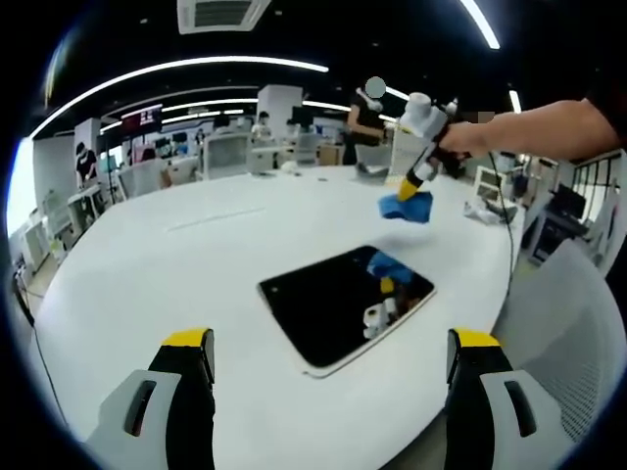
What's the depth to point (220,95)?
In camera coordinates, point (220,95) has a depth of 4.26 metres.
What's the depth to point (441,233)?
In camera coordinates, point (441,233) has a depth of 0.49 metres.
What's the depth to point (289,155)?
In camera coordinates, point (289,155) has a depth of 2.80 metres.
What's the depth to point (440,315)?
In camera coordinates, point (440,315) has a depth of 0.25 metres.
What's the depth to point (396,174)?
In camera coordinates, point (396,174) has a depth of 1.20 metres.
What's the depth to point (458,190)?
In camera coordinates, point (458,190) has a depth of 1.09 metres.
